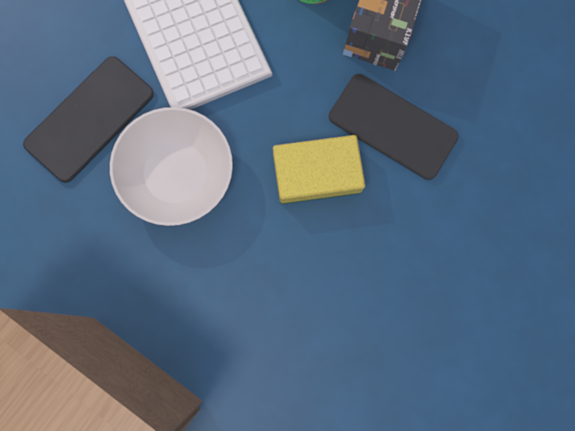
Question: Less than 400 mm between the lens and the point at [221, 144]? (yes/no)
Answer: No.

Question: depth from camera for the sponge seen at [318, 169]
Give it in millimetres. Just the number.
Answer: 748

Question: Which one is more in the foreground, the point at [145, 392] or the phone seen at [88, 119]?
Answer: point at [145, 392]

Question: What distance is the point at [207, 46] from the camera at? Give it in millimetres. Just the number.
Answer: 789

